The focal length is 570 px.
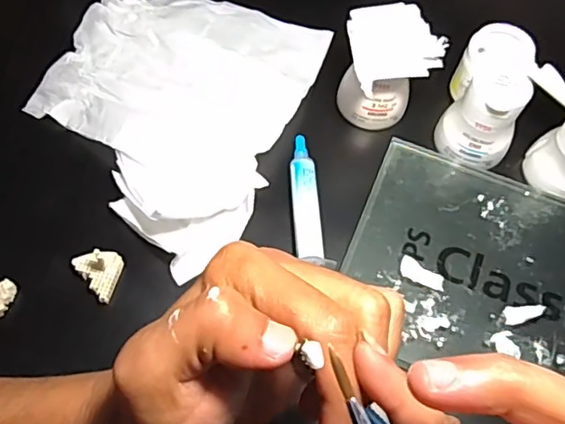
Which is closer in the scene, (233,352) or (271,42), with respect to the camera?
(233,352)

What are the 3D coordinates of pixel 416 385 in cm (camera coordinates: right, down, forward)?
(3.5, 4.6, 15.1)

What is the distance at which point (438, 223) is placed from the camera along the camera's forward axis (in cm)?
37.8

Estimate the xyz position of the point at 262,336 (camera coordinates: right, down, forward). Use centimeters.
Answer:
(-0.6, 3.9, 18.0)

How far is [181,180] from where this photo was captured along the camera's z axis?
0.376m

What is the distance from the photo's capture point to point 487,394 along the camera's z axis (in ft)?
0.487

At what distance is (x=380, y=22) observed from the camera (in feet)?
1.213

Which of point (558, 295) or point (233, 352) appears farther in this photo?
point (558, 295)

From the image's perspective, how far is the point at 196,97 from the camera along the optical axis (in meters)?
0.407

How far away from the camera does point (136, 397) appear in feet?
0.585

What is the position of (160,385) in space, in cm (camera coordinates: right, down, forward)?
(-3.8, 5.4, 17.8)

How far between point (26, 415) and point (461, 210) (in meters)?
0.283

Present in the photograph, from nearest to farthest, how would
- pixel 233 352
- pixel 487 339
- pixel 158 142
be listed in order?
pixel 233 352 → pixel 487 339 → pixel 158 142

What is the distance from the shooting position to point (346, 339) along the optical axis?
18.6cm

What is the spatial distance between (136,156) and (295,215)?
11.4 centimetres

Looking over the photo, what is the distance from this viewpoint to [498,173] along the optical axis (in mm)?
408

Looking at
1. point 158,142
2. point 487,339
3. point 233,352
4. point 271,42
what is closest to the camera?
point 233,352

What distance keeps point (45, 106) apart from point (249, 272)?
27.4 cm

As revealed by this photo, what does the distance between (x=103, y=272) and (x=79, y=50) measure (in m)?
0.179

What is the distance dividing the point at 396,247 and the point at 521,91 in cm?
12.5

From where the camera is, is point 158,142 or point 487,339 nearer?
point 487,339

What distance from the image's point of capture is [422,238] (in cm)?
37.2

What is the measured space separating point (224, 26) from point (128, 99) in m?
0.096
